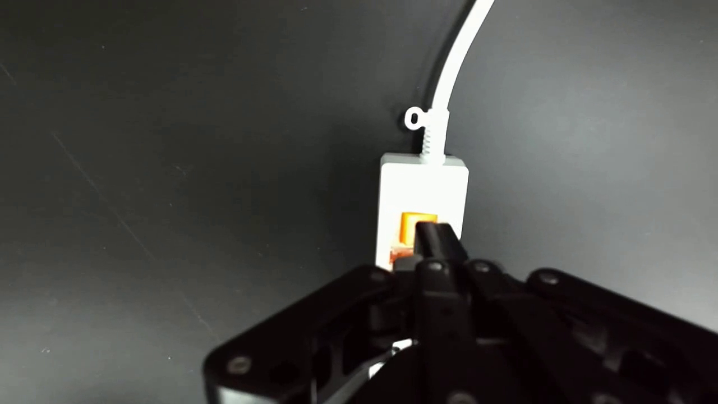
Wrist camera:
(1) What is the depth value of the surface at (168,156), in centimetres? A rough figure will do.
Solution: 28 cm.
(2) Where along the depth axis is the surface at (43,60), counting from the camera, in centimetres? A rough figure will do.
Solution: 27 cm.
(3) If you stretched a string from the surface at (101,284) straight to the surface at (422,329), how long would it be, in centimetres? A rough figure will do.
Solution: 31 cm.
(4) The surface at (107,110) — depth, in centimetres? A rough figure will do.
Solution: 28 cm.
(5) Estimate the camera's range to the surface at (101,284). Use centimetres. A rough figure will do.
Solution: 31 cm.
